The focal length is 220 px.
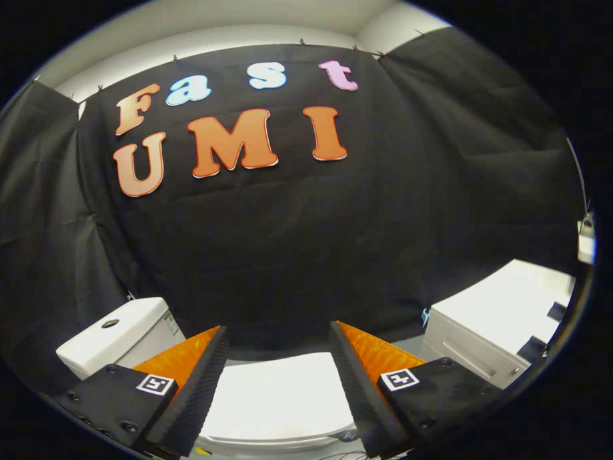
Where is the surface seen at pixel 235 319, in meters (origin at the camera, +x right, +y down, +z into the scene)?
(-0.347, 0.518, 0.975)

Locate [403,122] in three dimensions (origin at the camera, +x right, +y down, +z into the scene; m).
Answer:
(0.567, -0.696, 1.009)

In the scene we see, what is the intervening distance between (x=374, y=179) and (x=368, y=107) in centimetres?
51.1

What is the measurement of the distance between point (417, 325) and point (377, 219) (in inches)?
28.55

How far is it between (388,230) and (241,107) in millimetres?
978

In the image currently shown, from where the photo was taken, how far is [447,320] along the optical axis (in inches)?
15.17

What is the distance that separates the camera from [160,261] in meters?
0.883

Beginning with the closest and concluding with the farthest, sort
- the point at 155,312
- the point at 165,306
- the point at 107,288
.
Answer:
the point at 155,312
the point at 165,306
the point at 107,288

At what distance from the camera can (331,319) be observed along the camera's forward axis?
102.6 centimetres

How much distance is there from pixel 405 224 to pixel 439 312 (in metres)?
0.660

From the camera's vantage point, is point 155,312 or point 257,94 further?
point 257,94

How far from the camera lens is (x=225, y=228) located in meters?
0.894

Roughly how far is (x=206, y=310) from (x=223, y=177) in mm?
748

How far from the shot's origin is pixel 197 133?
2.717ft

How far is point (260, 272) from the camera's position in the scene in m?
0.946

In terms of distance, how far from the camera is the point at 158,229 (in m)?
0.856

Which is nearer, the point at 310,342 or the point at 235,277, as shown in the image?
the point at 235,277

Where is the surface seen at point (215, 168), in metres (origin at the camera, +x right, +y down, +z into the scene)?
(-0.385, -0.311, 0.852)

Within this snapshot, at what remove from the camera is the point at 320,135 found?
946 mm

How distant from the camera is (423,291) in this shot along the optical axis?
1.001 meters

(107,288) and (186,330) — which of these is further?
(186,330)

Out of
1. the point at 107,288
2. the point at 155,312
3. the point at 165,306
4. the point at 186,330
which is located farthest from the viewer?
the point at 186,330

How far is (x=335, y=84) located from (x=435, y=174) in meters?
0.792
